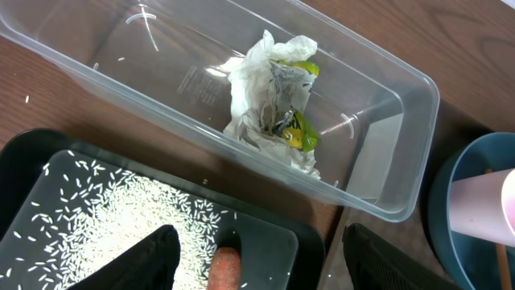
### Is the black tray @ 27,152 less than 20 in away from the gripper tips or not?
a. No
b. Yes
b.

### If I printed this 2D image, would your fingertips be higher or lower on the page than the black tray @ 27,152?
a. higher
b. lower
b.

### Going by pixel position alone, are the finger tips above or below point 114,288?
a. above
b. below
a.

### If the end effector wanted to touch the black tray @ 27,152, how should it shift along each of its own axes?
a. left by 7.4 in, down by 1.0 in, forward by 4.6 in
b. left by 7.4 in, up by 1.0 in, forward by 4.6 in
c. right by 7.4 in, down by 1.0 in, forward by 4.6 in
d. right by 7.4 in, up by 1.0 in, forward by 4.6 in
a.

